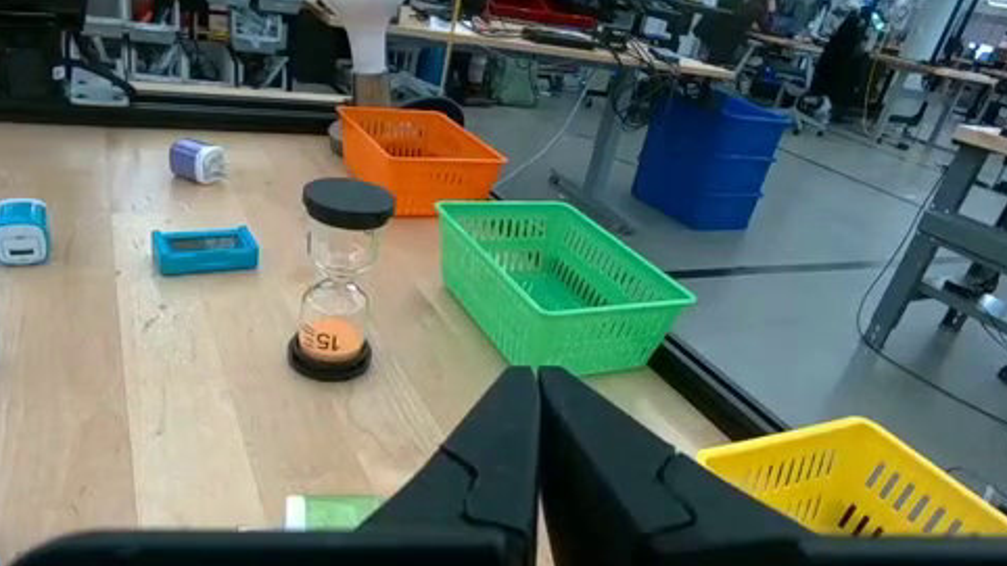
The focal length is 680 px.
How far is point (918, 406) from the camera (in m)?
2.34
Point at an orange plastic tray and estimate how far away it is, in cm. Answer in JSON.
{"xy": [443, 176], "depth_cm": 59.1}
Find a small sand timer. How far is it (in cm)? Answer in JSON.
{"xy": [349, 207], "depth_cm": 33.1}
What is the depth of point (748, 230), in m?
3.62
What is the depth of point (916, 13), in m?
4.73
